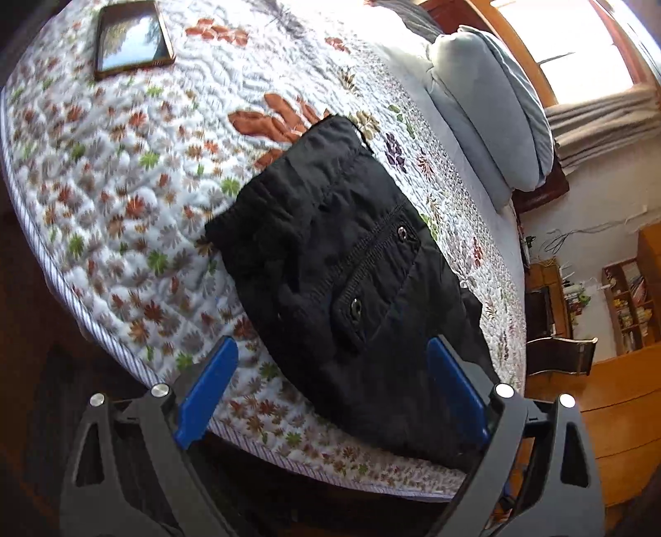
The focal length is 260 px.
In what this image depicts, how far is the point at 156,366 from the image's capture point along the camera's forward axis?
111 mm

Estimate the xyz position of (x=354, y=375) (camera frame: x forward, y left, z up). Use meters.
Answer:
(0.167, -0.017, -0.075)

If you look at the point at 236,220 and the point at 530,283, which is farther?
the point at 530,283

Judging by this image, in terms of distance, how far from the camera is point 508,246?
0.938m

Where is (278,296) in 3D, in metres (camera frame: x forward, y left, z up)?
(0.144, 0.030, -0.016)

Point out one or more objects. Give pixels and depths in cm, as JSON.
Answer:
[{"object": "white flowery quilt", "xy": [124, 174], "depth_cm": 10.7}, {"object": "soft black cloth pants", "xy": [351, 265], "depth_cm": 17.9}]

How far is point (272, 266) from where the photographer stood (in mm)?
148

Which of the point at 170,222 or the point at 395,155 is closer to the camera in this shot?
the point at 170,222

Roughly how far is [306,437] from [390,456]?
0.419 feet

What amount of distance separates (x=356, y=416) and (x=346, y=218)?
5.77 inches

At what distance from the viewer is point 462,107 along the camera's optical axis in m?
0.703

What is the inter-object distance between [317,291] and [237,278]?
51 mm

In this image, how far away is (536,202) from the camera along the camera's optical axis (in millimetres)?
1511

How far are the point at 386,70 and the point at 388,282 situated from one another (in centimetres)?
64.5

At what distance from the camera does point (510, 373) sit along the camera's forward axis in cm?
58.7

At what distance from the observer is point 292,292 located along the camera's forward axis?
147 mm

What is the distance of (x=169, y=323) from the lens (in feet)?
0.402

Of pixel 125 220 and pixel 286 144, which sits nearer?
pixel 125 220
